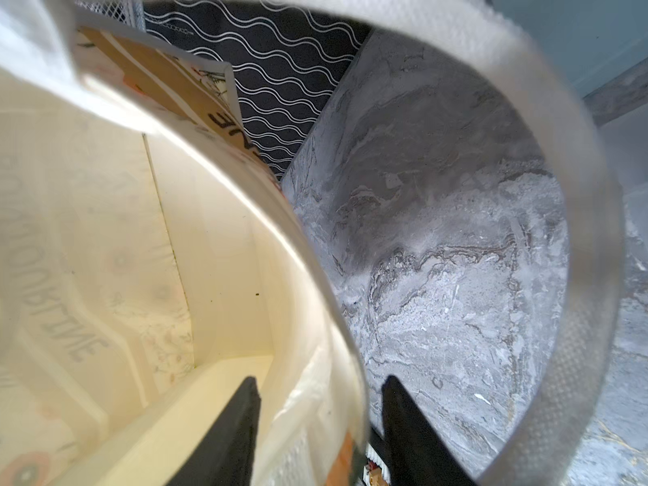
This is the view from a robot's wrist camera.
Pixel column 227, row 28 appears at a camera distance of 437mm.
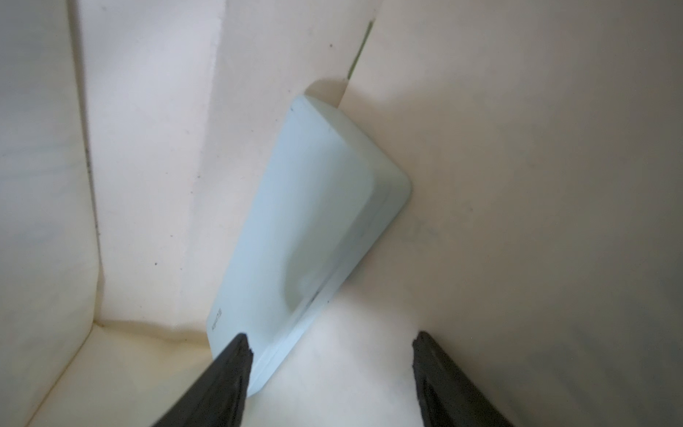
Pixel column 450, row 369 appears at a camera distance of 80mm.
